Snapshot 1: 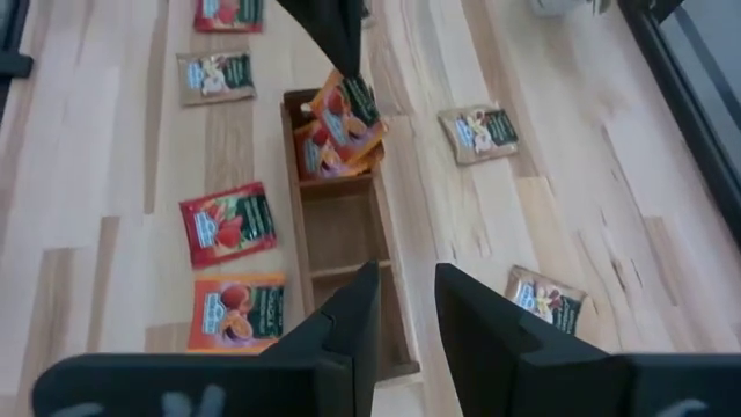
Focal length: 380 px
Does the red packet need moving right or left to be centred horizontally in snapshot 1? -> right
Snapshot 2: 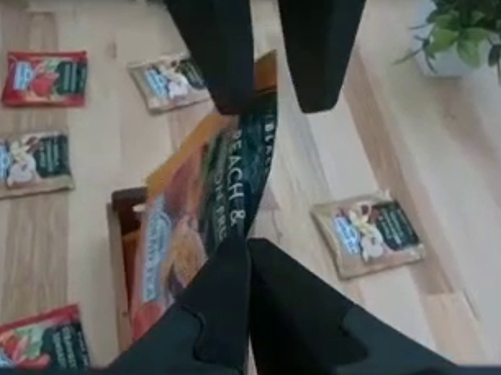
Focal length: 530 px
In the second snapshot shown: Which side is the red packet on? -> left
